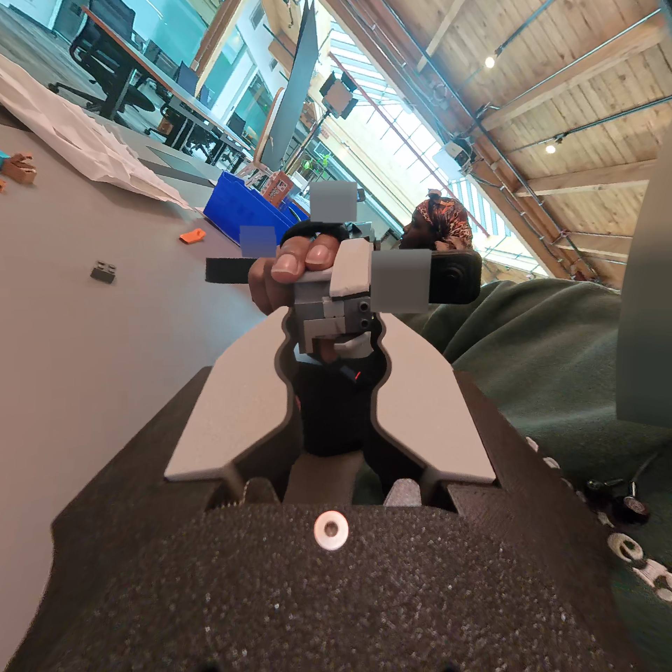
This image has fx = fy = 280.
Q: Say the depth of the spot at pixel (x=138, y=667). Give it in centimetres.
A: 3.6 cm
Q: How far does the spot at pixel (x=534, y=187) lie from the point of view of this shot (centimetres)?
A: 436.4 cm
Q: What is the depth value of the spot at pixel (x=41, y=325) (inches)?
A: 7.5 in
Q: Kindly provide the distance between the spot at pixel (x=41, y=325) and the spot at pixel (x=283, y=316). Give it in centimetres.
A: 19.0 cm
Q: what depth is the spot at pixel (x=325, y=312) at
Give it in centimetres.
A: 12.9 cm
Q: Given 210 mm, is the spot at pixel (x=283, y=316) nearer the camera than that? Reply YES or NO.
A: YES
